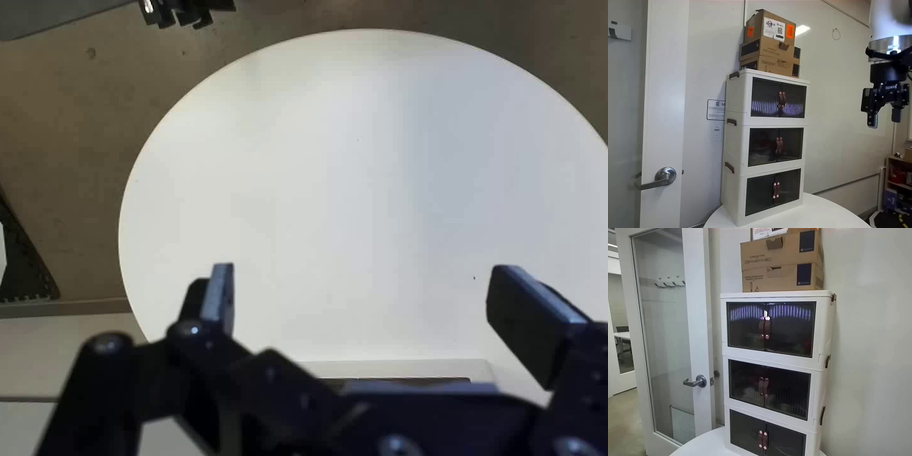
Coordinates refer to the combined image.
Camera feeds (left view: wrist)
What is the Euclidean distance between the round white table at pixel 359,158 and the point at 459,295?
12.5 inches
Which is closer to the camera if you compare the point at 529,40 and the point at 509,191?
the point at 509,191
If I'm looking through this camera, how far away is the point at 218,125?
30.8 inches
If I'm looking through this camera, how far away is the round white table at pixel 359,158?
30.4 inches
